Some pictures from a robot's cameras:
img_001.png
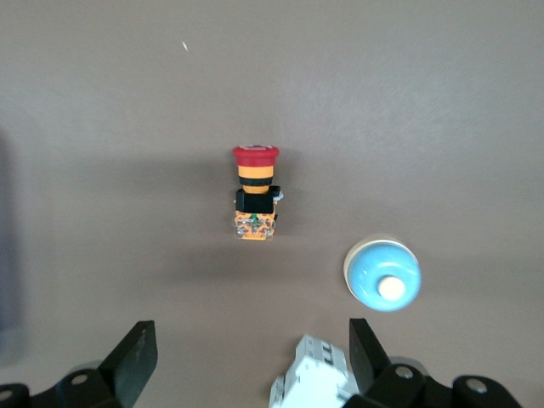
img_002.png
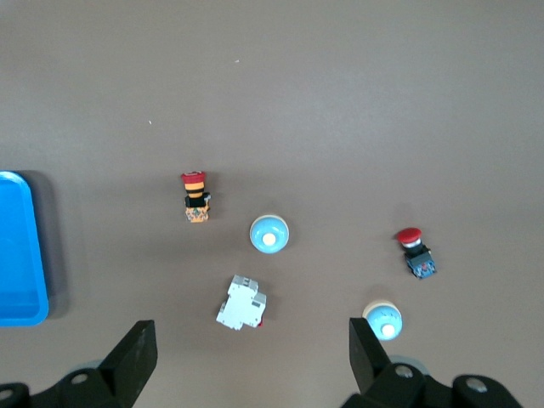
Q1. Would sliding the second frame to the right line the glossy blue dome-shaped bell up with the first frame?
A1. yes

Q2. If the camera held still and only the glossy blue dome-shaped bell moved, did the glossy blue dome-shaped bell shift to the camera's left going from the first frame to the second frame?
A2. yes

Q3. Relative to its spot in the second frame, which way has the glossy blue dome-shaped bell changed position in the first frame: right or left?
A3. right

